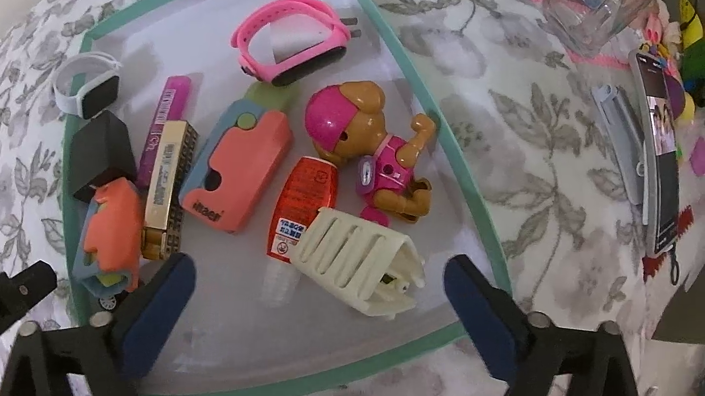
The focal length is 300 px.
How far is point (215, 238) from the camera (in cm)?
16.1
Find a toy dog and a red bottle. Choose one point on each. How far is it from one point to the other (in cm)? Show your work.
Toy dog: at (371, 145), depth: about 14.3 cm
Red bottle: at (304, 204), depth: about 14.2 cm
Offset across the image: about 4.2 cm
Depth offset = 14.3 - 14.2 = 0.1 cm
Total distance = sqrt(offset across the image^2 + depth offset^2) = sqrt(4.2^2 + 0.1^2) = 4.2 cm
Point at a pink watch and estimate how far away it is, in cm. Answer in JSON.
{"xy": [313, 63], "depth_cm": 15.8}
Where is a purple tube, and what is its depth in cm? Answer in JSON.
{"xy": [174, 98], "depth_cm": 18.2}
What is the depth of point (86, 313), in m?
0.128
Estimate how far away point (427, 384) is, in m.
0.127
